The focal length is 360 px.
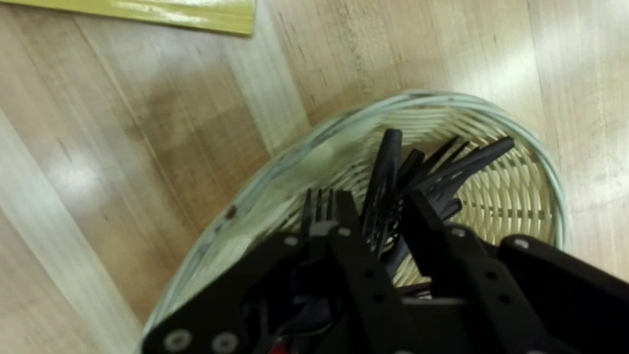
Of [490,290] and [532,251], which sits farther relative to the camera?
[532,251]

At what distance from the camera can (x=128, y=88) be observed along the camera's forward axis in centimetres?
17.5

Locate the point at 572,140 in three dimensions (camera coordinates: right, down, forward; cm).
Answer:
(15.6, -2.2, 21.9)

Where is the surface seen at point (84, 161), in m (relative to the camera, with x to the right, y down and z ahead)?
(-0.116, -0.008, 0.182)

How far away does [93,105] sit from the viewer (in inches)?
6.90

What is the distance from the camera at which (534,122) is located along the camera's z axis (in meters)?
0.212

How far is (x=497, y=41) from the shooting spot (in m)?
0.196

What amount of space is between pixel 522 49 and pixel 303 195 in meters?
0.145

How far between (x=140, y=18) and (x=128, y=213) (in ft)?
0.321

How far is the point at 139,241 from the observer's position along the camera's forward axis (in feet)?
0.649

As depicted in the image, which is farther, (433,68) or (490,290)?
(433,68)

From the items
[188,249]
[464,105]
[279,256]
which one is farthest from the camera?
[188,249]

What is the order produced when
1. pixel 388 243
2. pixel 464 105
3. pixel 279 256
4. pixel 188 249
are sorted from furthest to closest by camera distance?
pixel 188 249, pixel 388 243, pixel 464 105, pixel 279 256

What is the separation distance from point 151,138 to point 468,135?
0.514 ft

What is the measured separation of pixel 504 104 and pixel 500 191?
0.052 metres

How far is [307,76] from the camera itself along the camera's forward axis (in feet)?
0.611

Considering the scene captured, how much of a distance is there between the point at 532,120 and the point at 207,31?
18.7cm

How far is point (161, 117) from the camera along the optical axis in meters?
0.181

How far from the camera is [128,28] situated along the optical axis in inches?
6.59

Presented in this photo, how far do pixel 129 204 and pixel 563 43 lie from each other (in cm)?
25.4

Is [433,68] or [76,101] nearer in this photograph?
[76,101]

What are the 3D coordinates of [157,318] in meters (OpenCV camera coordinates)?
(-0.064, 0.057, 0.145)

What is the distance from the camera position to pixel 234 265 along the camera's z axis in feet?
0.346
